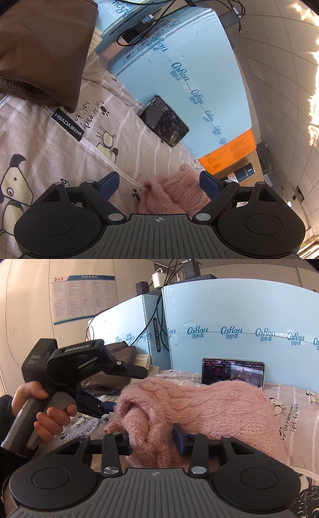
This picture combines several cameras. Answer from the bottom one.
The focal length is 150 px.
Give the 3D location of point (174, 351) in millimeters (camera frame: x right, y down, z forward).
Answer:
(54, -111, 397)

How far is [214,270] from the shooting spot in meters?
2.68

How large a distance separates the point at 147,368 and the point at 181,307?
0.676 feet

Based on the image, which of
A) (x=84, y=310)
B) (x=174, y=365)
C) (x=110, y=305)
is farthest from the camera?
(x=110, y=305)

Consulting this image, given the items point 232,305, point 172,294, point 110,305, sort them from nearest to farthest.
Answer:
point 232,305, point 172,294, point 110,305

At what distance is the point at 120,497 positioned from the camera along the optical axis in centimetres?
4.1

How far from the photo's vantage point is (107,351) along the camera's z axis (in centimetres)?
16.2

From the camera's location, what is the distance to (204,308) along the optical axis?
0.30 m

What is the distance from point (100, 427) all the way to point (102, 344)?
0.503ft

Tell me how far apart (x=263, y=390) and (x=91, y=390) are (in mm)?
431

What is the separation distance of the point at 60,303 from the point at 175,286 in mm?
2034

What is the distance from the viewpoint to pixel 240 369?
307mm

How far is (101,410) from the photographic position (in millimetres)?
241

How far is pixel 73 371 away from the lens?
0.554ft

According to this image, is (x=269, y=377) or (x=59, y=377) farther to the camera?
(x=269, y=377)

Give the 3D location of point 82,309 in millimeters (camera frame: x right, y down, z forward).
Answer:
(-1059, -1216, 1768)

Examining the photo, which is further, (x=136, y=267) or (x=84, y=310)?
(x=136, y=267)

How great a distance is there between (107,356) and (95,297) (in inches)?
94.01

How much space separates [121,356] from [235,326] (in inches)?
12.64

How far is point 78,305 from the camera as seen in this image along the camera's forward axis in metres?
1.69

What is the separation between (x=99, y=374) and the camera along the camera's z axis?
35.4 cm

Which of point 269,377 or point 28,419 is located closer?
point 28,419

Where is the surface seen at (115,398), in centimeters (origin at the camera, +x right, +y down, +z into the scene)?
(-9.2, 1.5, 34.7)
